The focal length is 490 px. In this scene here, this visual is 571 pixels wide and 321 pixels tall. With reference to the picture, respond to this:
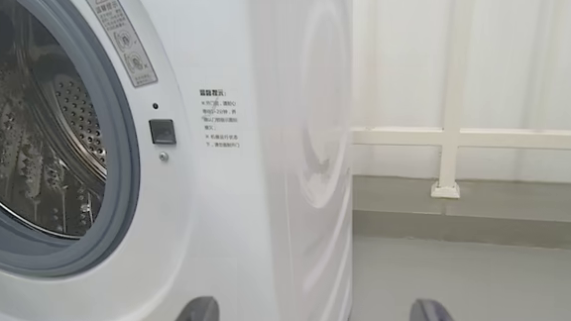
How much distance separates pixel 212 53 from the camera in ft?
1.279

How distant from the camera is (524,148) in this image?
1.332m

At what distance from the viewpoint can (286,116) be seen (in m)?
0.458

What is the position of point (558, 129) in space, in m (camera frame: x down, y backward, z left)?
(-0.078, -1.238, -0.678)

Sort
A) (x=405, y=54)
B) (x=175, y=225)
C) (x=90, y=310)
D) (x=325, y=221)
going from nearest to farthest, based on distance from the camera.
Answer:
1. (x=175, y=225)
2. (x=90, y=310)
3. (x=325, y=221)
4. (x=405, y=54)

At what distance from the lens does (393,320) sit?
0.891 meters

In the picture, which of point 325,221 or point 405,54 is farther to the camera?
point 405,54

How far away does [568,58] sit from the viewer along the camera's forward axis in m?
1.193

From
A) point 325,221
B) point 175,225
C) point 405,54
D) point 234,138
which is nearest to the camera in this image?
point 234,138

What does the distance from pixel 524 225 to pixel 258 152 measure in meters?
0.943

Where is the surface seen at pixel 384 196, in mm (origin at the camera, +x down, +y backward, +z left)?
(96, -1311, -260)

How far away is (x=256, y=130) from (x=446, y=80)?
990 millimetres

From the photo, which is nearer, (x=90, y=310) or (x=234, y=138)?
(x=234, y=138)

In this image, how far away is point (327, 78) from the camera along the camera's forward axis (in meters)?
0.621

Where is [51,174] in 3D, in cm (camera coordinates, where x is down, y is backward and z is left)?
(1.9, -62.6, 29.4)

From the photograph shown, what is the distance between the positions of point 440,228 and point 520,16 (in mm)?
520

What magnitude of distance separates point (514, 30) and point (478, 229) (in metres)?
0.473

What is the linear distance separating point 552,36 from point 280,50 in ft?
3.250

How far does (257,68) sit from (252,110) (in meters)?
0.030

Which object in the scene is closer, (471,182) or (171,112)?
(171,112)

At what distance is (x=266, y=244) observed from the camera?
426mm

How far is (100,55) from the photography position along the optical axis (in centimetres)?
43.9

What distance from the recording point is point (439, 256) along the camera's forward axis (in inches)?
44.32
